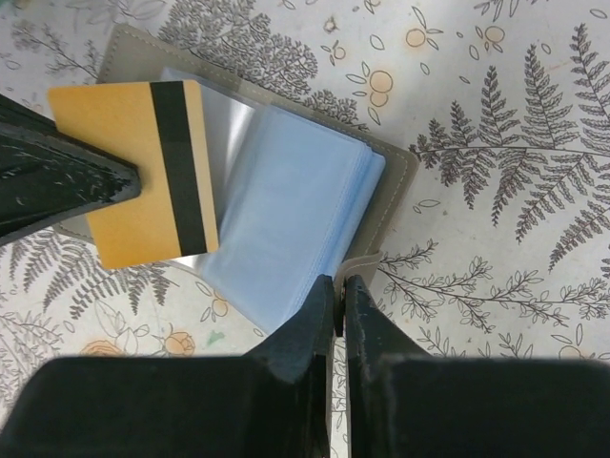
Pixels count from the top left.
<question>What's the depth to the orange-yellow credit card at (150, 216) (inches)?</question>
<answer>8</answer>
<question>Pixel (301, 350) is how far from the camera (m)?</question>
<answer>0.08</answer>
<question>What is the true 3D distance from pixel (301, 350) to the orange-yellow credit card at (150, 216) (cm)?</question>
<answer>13</answer>
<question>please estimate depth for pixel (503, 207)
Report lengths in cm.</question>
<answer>18</answer>
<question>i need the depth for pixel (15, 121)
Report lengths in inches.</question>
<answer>6</answer>
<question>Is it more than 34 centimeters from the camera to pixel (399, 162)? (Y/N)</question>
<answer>N</answer>
